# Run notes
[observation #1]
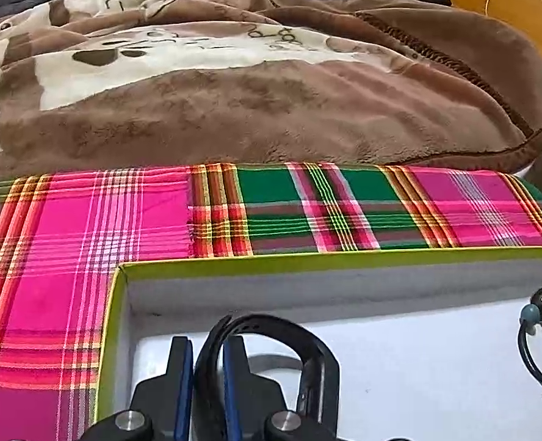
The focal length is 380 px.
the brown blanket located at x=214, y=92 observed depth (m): 0.488
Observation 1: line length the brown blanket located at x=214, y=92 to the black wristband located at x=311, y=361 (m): 0.428
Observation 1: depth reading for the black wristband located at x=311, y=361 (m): 0.138
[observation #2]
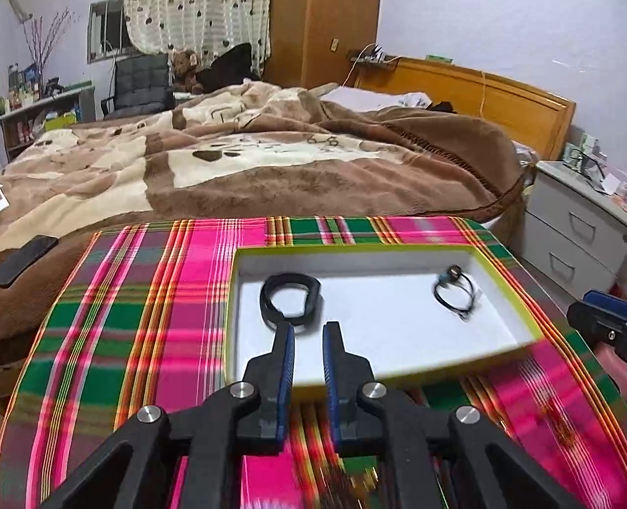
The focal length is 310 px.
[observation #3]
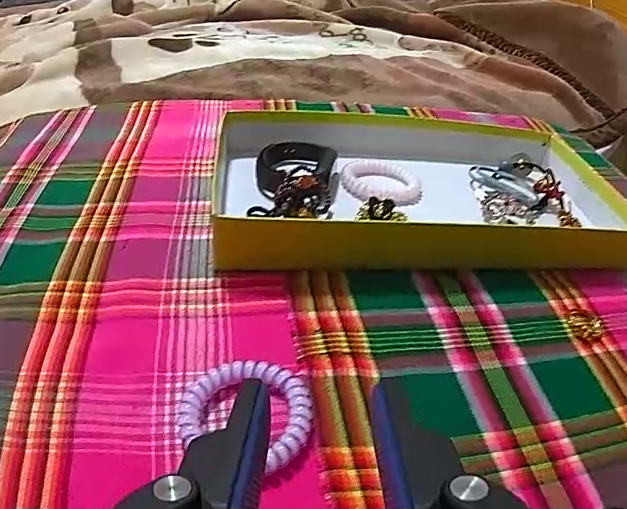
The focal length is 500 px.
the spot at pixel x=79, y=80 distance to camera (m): 0.684
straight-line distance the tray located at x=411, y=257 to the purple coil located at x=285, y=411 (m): 0.118
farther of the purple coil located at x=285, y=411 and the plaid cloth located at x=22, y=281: plaid cloth
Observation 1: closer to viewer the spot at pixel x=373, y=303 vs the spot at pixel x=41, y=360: spot at pixel x=41, y=360
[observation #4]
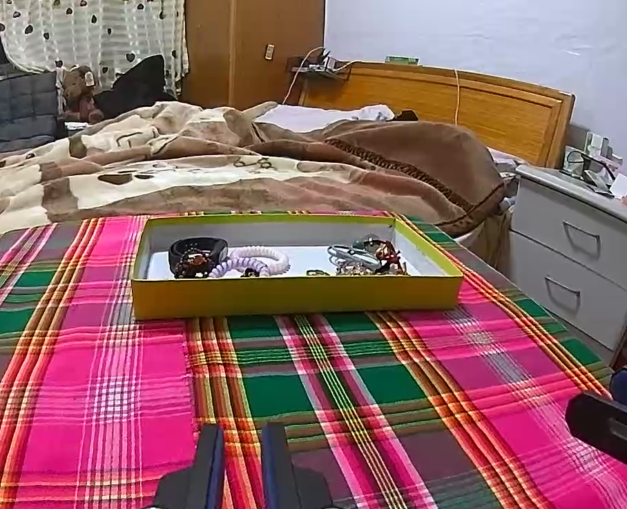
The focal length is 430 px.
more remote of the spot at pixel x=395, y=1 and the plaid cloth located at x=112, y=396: spot at pixel x=395, y=1
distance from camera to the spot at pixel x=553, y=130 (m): 1.200
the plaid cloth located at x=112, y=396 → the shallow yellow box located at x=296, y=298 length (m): 0.157
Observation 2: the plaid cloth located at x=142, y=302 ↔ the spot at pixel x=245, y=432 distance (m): 0.250
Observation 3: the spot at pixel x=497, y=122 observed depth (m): 0.498
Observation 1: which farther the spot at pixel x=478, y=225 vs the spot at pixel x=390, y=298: spot at pixel x=478, y=225
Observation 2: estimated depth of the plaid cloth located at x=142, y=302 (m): 0.263
